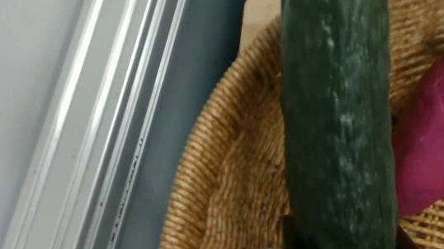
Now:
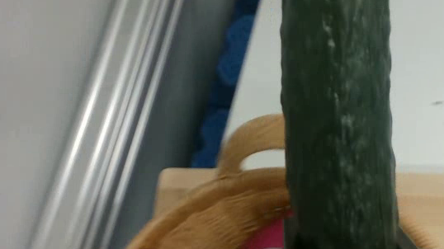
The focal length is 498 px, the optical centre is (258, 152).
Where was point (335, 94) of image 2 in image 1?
moved
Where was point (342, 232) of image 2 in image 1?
moved
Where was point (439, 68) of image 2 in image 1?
out of view
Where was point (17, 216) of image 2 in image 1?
[19, 87]
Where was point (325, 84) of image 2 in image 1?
moved
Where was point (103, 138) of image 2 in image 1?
out of view
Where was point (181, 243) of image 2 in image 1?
hidden
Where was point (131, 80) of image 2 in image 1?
out of view
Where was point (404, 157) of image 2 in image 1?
out of view
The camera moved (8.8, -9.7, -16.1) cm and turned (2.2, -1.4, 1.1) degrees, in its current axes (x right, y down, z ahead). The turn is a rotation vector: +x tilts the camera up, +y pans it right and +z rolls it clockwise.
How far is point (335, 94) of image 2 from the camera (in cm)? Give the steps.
Same point in image 1: it moved, so can't triangulate
Estimated depth ≈ 12.8 cm
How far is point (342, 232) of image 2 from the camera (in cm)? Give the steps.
Same point in image 1: it moved, so can't triangulate
Estimated depth ≈ 13.4 cm
